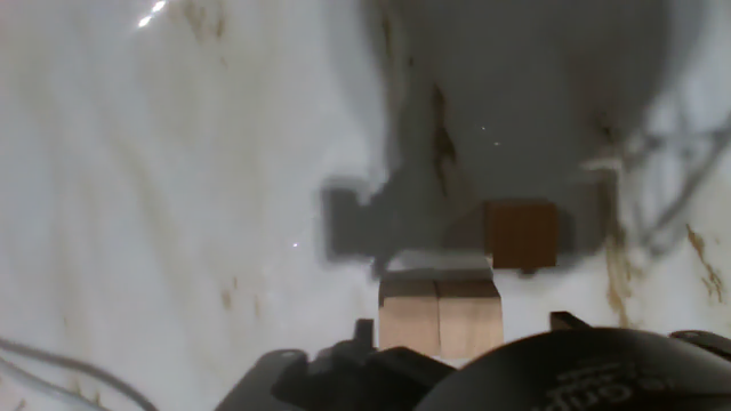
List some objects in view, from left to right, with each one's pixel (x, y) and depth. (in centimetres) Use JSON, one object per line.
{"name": "brown wooden block", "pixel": [408, 309], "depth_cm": 25.1}
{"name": "brown wooden block", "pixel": [470, 312], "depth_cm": 24.9}
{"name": "brown wooden block", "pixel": [519, 234], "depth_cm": 24.2}

